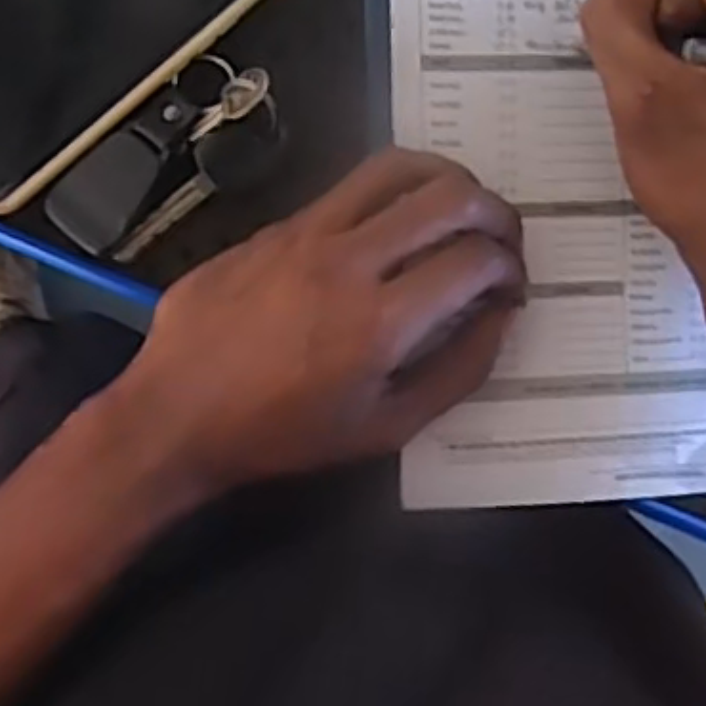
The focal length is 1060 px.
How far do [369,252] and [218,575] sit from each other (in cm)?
12.7

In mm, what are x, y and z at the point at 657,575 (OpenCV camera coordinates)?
(125, 90, 449)

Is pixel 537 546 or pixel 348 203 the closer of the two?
pixel 348 203

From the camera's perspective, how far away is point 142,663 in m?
0.34

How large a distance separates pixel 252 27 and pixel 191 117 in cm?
4.3

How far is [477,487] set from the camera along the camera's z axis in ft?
1.37

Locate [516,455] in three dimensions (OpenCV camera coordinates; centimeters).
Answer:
(6.3, 3.9, 41.9)

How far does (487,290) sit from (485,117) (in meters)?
0.08

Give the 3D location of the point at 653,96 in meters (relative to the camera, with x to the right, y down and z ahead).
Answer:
(0.099, -0.085, 0.345)

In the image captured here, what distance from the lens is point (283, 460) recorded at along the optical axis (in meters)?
0.38

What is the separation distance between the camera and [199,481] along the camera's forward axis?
1.228 ft

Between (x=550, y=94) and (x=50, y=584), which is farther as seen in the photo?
(x=550, y=94)

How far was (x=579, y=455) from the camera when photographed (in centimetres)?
42.1

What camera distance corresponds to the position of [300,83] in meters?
0.41

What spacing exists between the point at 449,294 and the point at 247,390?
0.249ft

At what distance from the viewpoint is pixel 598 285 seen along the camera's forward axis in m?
0.42

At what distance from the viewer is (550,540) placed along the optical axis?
17.77 inches

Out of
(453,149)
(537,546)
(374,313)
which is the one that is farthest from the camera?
(537,546)

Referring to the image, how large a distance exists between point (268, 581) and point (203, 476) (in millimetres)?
43

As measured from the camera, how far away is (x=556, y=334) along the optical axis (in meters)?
0.42

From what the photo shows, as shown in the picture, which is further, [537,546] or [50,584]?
[537,546]

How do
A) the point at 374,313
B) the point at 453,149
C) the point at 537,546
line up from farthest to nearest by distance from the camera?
1. the point at 537,546
2. the point at 453,149
3. the point at 374,313

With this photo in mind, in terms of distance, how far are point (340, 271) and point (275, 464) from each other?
0.255 ft
